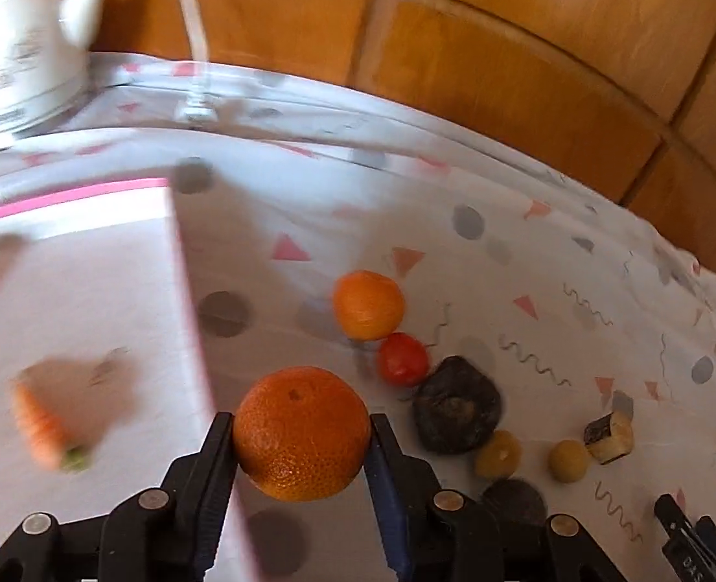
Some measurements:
1. How far back from the lens is the dark lumpy fruit at (x=457, y=405), in millimetres?
Roughly 189 mm.
2. How far back from the lens is the carrot at (x=42, y=428), in millimetres?
Roughly 117 mm.
3. How far back from the lens is the white teapot at (x=10, y=56), in millimetres?
Roughly 197 mm.
4. How far back from the lens is the pink-rimmed white box at (x=42, y=321), in millimetres?
Roughly 163 mm.
5. How far back from the lens is the red tomato at (x=402, y=359), in millimetres?
Roughly 201 mm.
